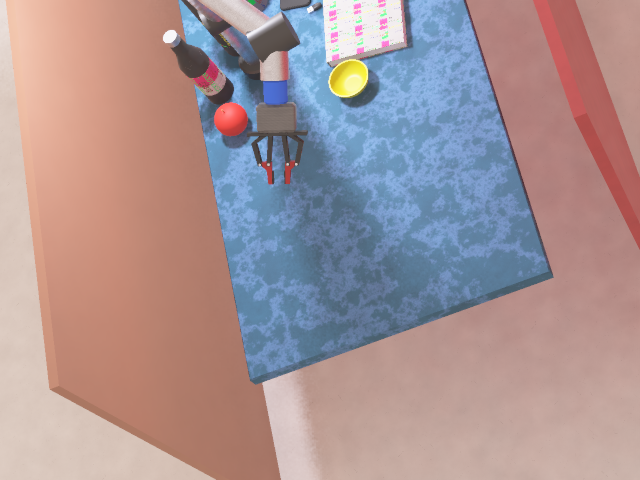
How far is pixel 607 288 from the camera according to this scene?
10.669ft

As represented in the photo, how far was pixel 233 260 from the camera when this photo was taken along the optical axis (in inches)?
109.54

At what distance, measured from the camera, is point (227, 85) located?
2923 mm

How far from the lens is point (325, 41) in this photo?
113.39 inches

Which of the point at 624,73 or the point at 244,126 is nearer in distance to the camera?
the point at 244,126

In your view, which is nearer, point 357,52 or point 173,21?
point 357,52

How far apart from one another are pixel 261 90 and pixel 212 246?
0.705m

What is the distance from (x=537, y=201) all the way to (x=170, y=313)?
3.115ft

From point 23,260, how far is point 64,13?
1021 mm

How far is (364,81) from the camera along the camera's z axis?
2.821m

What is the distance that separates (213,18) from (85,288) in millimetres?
585

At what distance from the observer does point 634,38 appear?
3481 millimetres

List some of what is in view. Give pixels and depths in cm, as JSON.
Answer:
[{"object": "bottle", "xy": [200, 69], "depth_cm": 283.4}]

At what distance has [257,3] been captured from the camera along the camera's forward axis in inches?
117.09

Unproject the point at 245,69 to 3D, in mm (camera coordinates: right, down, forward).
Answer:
(-155, -355, 2914)

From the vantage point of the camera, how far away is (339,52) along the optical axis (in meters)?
2.854

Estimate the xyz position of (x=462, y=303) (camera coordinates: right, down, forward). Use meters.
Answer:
(0.260, 0.116, 2.553)

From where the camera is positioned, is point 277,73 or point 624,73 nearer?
point 277,73
